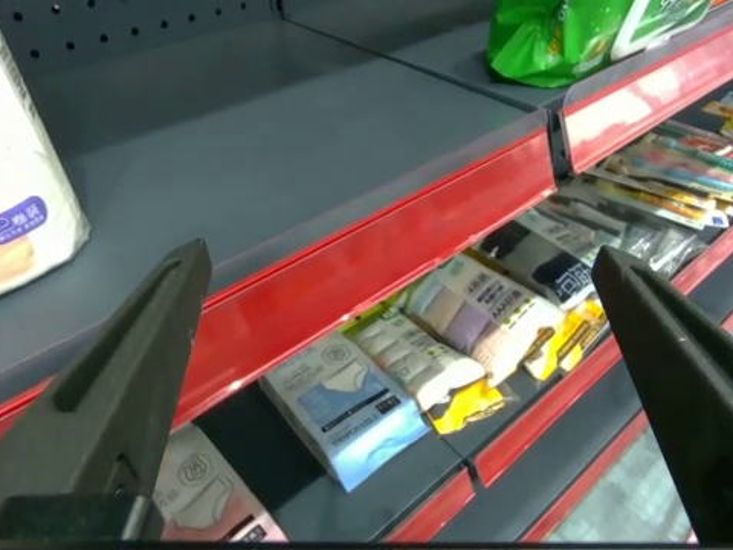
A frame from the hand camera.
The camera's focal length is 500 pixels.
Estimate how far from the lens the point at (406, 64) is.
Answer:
It's about 0.375 metres away.
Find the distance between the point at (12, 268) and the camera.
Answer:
0.199 metres or so.
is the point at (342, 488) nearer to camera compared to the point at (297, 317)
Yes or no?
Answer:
no
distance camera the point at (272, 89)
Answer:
Somewhere near 0.352 metres.
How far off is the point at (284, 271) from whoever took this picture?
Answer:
Around 0.216 metres.
